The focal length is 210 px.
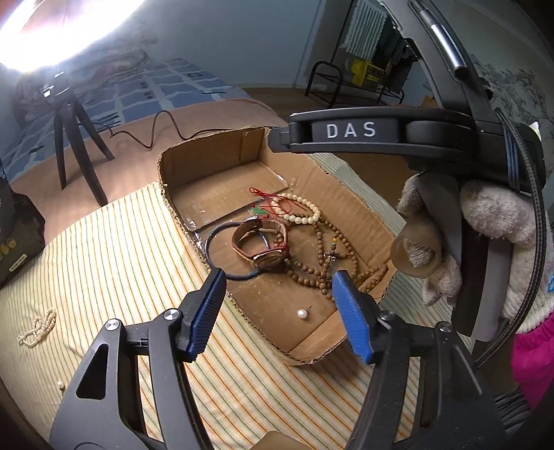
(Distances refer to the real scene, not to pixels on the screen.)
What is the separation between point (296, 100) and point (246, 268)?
171.2cm

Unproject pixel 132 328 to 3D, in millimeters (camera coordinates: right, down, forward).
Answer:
(-59, 45, 63)

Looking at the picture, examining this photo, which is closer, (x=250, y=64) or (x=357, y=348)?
(x=357, y=348)

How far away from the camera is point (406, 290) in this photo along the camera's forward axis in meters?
0.242

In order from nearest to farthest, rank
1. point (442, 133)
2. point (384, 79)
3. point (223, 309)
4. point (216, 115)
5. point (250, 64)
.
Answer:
point (442, 133) → point (223, 309) → point (216, 115) → point (250, 64) → point (384, 79)

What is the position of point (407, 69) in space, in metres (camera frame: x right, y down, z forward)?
(1.365, -1.571, 1.514)

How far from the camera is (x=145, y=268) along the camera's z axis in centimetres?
19.0

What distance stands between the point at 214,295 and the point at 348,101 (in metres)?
2.257

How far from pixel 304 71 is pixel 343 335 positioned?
2.227m

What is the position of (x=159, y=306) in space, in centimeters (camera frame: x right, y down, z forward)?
(-11.4, 8.5, 17.0)

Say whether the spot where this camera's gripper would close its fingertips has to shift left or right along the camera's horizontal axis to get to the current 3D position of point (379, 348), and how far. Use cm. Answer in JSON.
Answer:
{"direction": "right", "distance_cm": 3.7}

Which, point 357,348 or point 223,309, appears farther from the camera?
point 223,309

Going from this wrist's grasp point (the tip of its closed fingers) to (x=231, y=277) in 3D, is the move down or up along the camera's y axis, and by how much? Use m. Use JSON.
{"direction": "down", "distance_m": 0.024}

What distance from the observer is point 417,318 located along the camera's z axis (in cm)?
21.5

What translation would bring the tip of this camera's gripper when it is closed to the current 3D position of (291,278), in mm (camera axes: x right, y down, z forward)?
(15, 28, 86)

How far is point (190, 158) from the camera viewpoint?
0.250 meters

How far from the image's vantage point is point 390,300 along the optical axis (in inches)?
8.88

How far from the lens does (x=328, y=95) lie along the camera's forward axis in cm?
187.5

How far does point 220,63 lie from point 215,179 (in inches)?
61.35

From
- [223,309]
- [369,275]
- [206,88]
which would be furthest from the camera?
[206,88]

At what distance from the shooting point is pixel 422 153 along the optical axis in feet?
0.198

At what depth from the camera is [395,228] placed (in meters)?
0.319

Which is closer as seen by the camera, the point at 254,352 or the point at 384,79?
the point at 254,352

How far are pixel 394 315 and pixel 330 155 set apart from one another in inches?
14.76

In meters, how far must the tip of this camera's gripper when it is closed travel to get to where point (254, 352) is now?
0.096

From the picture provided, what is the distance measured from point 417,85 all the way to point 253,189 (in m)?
3.254

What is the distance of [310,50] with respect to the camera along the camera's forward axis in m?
1.547
